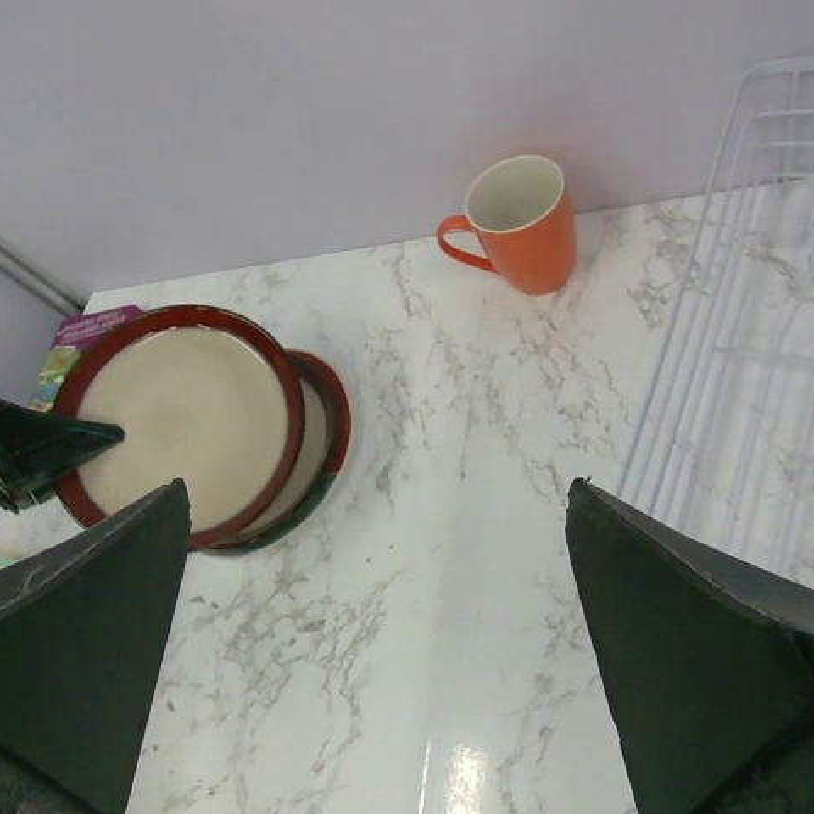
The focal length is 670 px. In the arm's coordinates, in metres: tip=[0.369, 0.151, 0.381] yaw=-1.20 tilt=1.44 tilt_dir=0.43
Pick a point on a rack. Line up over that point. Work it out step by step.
Rack: pixel (782, 441)
Going straight down, the gripper lands at: (617, 711)
Offset right in the image ≈ 0.146 m
Offset up in the image ≈ 0.163 m
Image right, in the arm's axes = (cos(yaw), sin(yaw)) = (cos(-1.20), sin(-1.20)) = (0.362, -0.932)
Image up, in the arm's axes = (-sin(yaw), cos(yaw)) = (0.932, 0.362)
Move = offset right × image right + offset up × image up = 0.146 × (0.362, -0.932) + 0.163 × (0.932, 0.362) = (0.205, -0.077) m
Target = tip + move = (0.369, 0.151) + (0.205, -0.077) = (0.574, 0.074) m
Length of the move = √(0.205² + (-0.077)²) = 0.219 m
Lined up before the move (within 0.02 m)? 0.219 ≥ 0.02, so no
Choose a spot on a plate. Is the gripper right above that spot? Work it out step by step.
Plate: pixel (197, 382)
Going straight down, the gripper lands at: (617, 711)
Offset right in the image ≈ -0.276 m
Offset up in the image ≈ 0.260 m
Image right, in the arm's axes = (cos(yaw), sin(yaw)) = (cos(-1.20), sin(-1.20)) = (0.362, -0.932)
Image up, in the arm's axes = (-sin(yaw), cos(yaw)) = (0.932, 0.362)
Move = offset right × image right + offset up × image up = -0.276 × (0.362, -0.932) + 0.260 × (0.932, 0.362) = (0.142, 0.351) m
Target = tip + move = (0.369, 0.151) + (0.142, 0.351) = (0.511, 0.502) m
Length of the move = √(0.142² + 0.351²) = 0.379 m
Lined up (within 0.02 m)? 0.379 ≥ 0.02, so no
